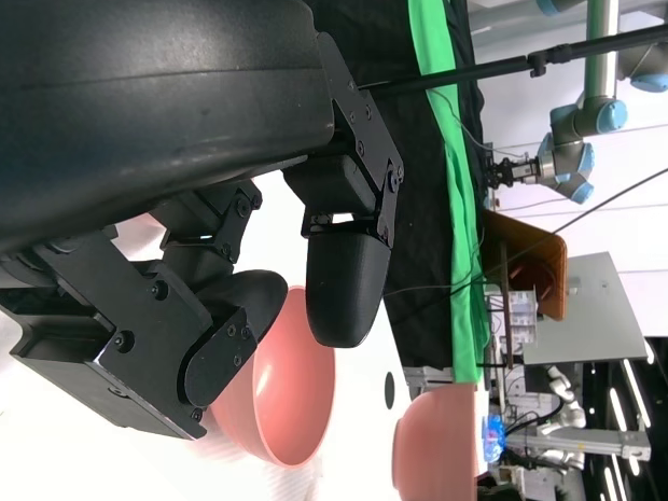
Input: How far into the scene is pixel (559, 420), counting from the camera?
A: 46.4 ft
B: 14.4 ft
C: 8.0 ft
D: 25.8 ft
Output: C
Input: Compute the depth difference, pixel (612, 295) minus pixel (395, 240).
A: 0.9 ft
B: 1.7 ft
Output: B
Input: Which would the camera see as farther away: pixel (574, 485) or pixel (538, 17)?
A: pixel (574, 485)
B: pixel (538, 17)
Output: A
